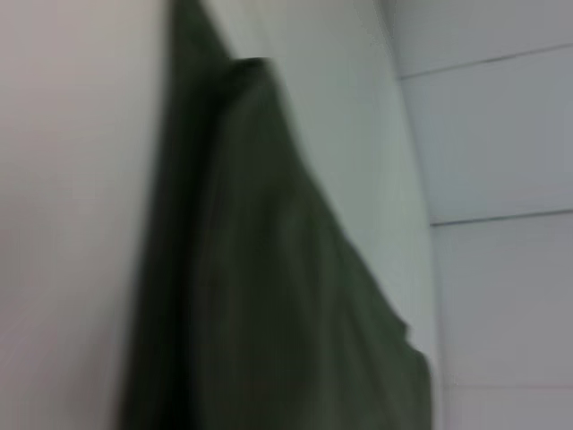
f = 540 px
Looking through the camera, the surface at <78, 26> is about 0.174 m away.
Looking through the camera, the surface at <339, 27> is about 0.561 m away.
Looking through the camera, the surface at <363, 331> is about 0.461 m away.
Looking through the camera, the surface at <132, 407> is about 0.171 m away.
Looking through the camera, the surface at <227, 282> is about 0.235 m away.
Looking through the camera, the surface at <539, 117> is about 1.023 m away.
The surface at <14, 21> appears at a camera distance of 0.148 m.
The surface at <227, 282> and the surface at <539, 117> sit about 0.960 m from each other.
